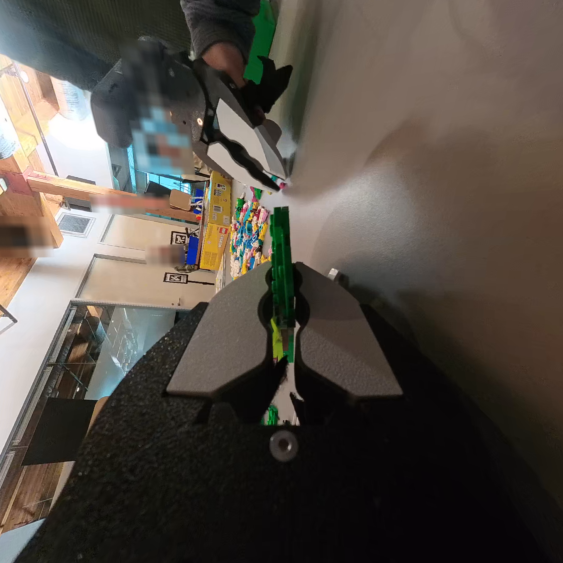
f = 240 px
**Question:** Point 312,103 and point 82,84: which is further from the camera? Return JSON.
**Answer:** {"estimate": "point 82,84"}

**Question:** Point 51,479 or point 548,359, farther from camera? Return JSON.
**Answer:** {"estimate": "point 51,479"}

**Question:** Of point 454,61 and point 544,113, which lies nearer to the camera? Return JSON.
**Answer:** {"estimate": "point 544,113"}

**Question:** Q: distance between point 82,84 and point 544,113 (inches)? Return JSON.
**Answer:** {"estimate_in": 37.4}

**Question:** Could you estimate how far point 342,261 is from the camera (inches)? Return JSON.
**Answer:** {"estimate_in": 5.9}

